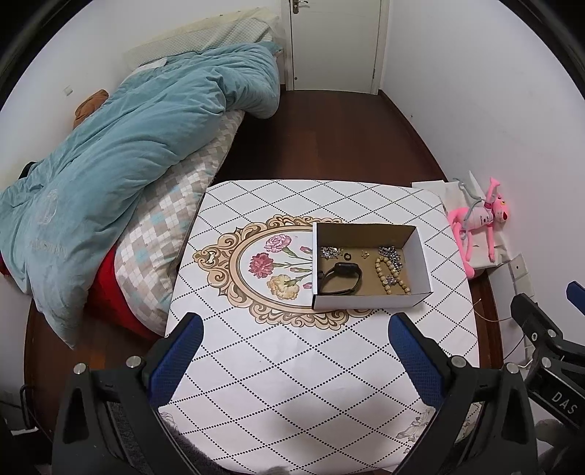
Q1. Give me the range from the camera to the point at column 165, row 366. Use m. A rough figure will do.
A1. 0.07

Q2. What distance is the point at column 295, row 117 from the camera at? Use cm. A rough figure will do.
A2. 150

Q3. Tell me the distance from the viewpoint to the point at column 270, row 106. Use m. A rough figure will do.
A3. 0.94

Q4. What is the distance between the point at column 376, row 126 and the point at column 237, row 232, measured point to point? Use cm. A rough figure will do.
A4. 153

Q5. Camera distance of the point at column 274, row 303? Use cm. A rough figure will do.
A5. 35

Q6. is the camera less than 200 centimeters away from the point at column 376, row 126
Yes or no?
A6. yes

